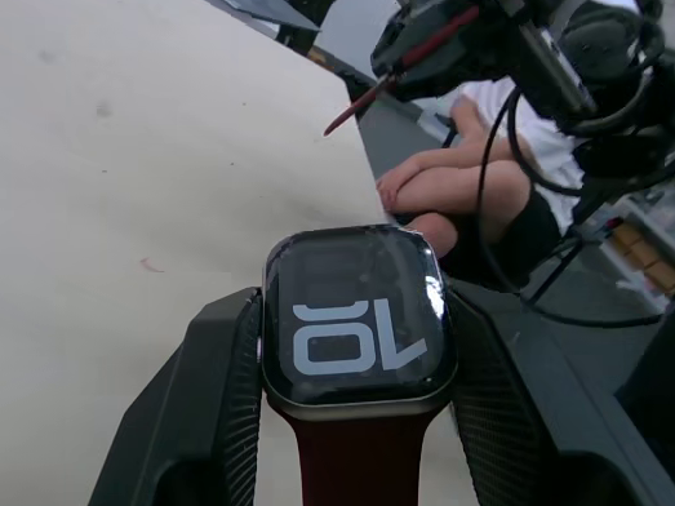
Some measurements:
- the spot at x=474, y=65 depth: 18.6 cm
- the spot at x=239, y=151 depth: 32.3 cm
- the thin maroon strap at x=355, y=492 depth: 8.8 cm
- the spot at x=633, y=85 depth: 31.6 cm
